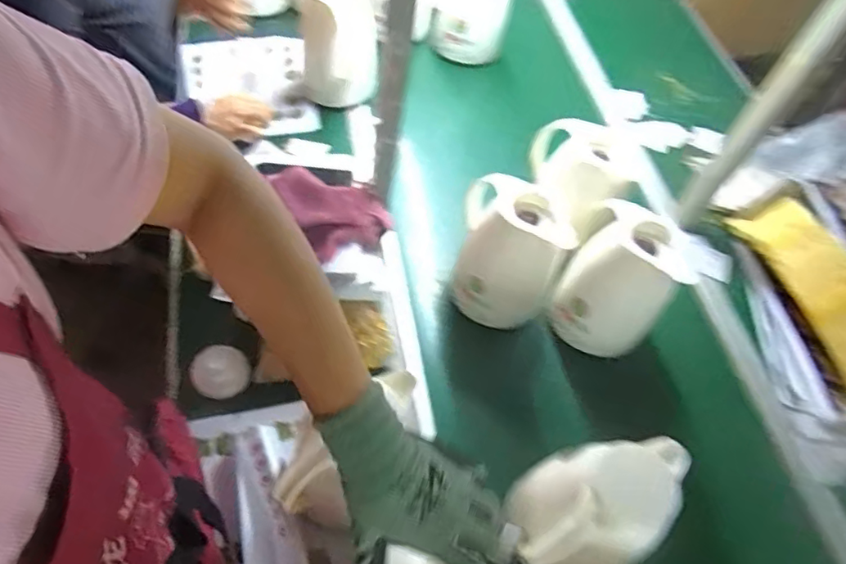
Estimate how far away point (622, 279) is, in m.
0.77
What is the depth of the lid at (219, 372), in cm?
80.8
